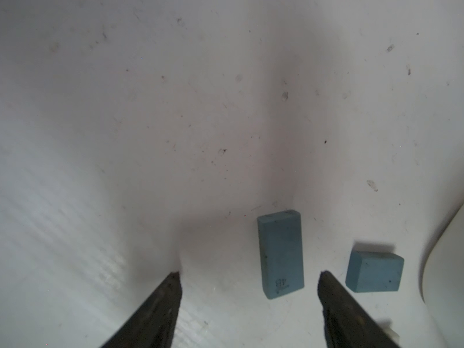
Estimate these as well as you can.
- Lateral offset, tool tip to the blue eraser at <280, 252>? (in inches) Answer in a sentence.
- I'd say 0.8 inches right.
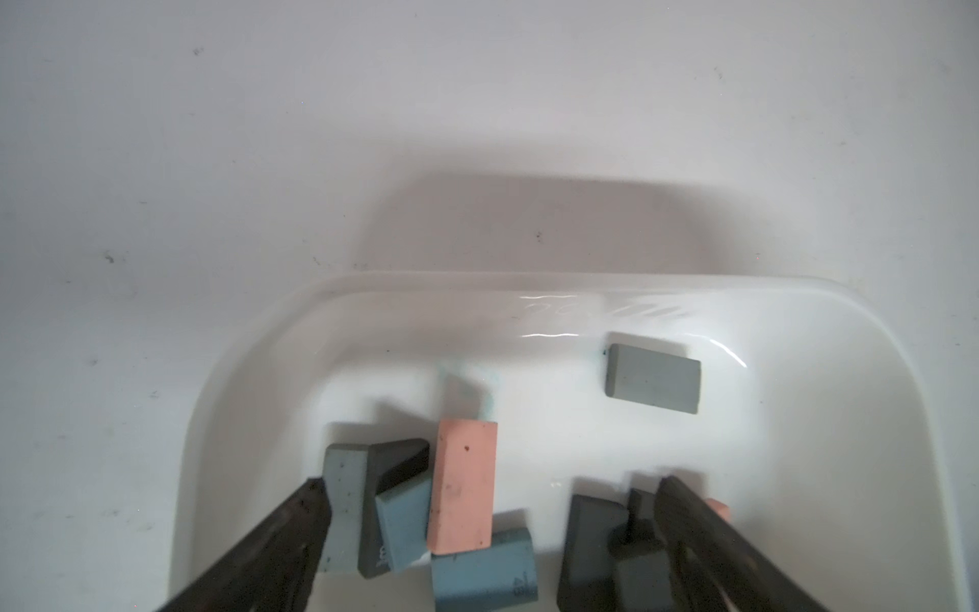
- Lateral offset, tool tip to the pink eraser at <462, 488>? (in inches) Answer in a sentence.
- I'd say 0.4 inches left.
